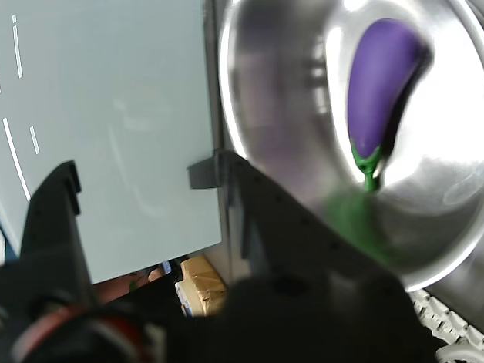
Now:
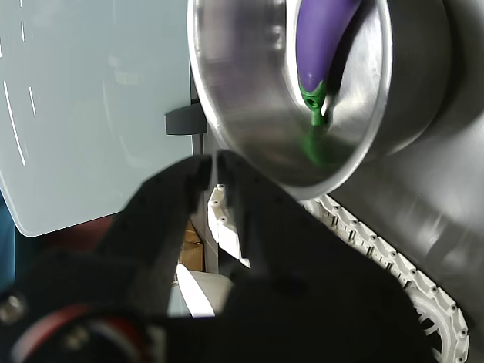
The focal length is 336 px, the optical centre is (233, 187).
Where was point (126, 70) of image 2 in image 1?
[144, 123]
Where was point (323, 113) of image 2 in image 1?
[375, 178]
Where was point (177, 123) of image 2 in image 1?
[201, 177]
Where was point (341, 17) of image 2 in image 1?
[402, 76]
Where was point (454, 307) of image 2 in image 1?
out of view
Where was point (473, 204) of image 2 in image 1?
out of view
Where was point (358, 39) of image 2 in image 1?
[416, 99]
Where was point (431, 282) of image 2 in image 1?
[480, 335]
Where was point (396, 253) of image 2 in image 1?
[448, 312]
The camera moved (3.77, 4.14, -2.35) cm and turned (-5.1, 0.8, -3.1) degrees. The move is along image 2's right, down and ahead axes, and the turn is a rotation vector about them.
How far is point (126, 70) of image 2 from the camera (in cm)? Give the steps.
Match in image 1: (144, 123)
Lens distortion: too large to triangulate
Depth ≈ 45.9 cm
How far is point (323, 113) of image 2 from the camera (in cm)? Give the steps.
Match in image 1: (375, 178)
Lens distortion: too large to triangulate
Depth ≈ 28.7 cm
